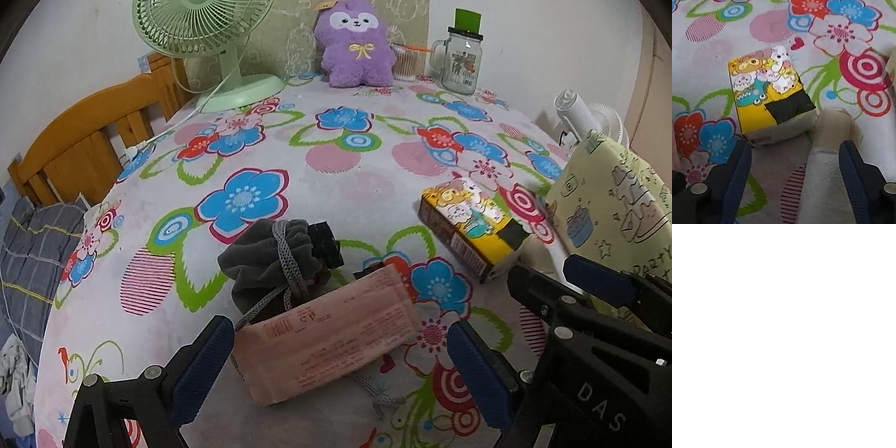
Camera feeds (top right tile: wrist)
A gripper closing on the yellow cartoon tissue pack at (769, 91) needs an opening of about 1.9 inches.
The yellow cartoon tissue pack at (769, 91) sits 6.1 inches from the camera.
